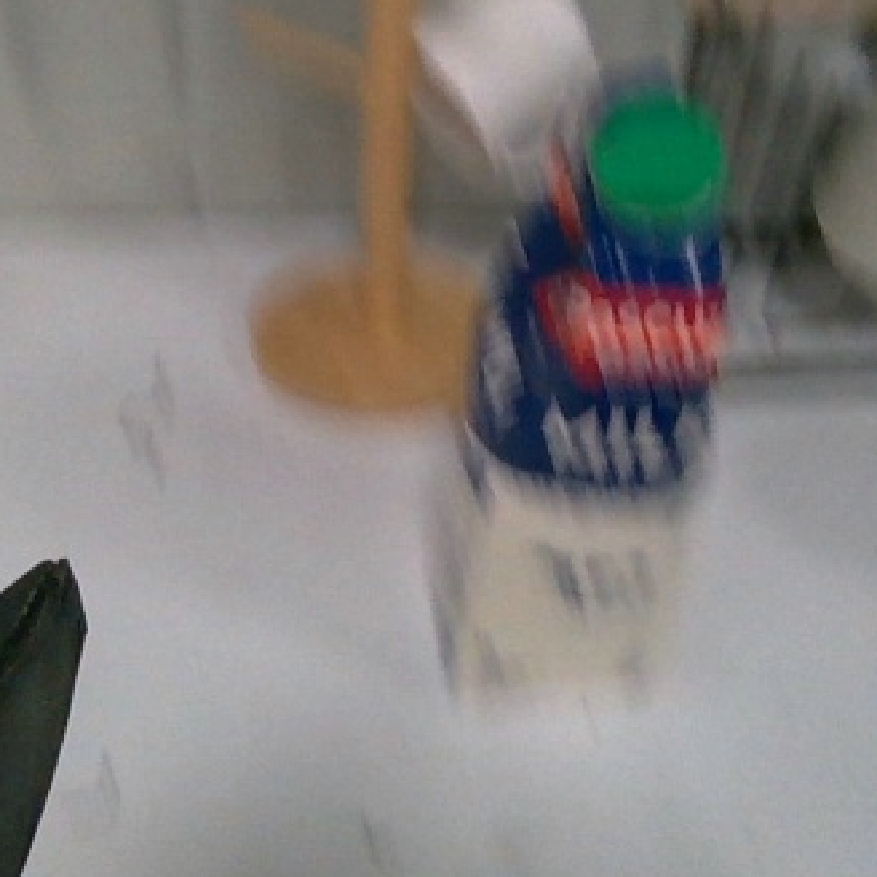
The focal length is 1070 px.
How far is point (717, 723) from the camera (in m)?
0.36
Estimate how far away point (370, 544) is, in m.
0.42
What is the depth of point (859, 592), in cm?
41.0
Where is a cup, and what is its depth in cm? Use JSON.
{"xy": [504, 84], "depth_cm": 44.1}
